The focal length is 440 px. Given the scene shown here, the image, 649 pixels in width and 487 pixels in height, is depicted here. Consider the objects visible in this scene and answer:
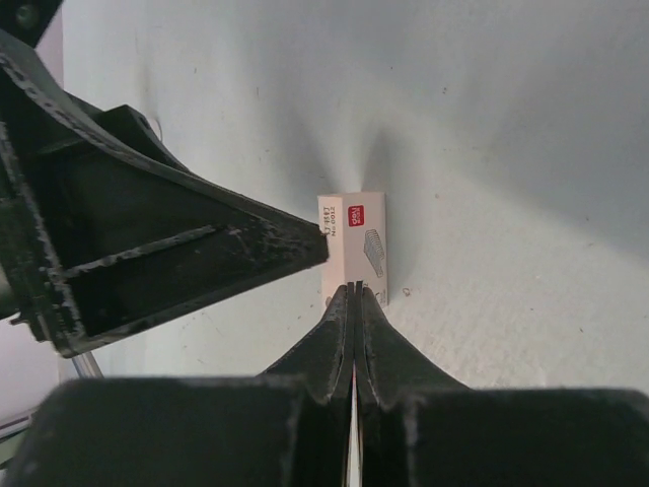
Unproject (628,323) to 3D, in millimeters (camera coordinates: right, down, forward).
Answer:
(96, 25, 130)

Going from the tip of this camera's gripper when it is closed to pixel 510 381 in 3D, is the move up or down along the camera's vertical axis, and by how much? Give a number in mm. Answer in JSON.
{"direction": "down", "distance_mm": 37}

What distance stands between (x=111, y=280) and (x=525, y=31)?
158mm

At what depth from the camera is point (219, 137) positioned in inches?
11.49

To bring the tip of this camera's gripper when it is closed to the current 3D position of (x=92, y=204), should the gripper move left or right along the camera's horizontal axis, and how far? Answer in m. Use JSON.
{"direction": "left", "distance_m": 0.085}

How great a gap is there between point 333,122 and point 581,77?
4.43 inches

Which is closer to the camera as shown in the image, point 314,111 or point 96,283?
point 96,283

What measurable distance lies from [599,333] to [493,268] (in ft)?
0.137

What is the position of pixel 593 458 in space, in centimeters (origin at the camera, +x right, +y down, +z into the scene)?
(1.9, 1.5, 2.9)

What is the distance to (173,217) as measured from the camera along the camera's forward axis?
149 mm

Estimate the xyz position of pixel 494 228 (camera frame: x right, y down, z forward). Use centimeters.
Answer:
(6.4, -0.6, 15.9)

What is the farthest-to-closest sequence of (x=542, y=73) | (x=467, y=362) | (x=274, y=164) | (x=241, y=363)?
1. (x=241, y=363)
2. (x=274, y=164)
3. (x=467, y=362)
4. (x=542, y=73)

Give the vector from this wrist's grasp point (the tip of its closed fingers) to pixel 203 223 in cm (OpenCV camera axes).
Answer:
(-5.1, -2.4, 0.1)

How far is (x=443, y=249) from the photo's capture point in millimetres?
178

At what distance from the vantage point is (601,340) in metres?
0.137

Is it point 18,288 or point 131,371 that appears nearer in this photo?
point 18,288

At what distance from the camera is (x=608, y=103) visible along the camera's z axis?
12.5 cm

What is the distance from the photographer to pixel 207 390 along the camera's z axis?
0.034m

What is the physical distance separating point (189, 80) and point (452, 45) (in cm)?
20.9

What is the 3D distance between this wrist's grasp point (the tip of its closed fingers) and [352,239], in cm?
3.8

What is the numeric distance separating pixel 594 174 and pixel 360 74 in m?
0.108

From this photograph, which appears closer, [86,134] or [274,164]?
[86,134]

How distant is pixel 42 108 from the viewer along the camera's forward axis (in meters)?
0.141

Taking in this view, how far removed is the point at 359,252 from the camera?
0.185 m

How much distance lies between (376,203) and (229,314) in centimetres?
17.7

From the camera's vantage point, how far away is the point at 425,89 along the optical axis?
171 millimetres

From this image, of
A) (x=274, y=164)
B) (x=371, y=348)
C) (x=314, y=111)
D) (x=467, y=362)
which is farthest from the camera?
(x=274, y=164)
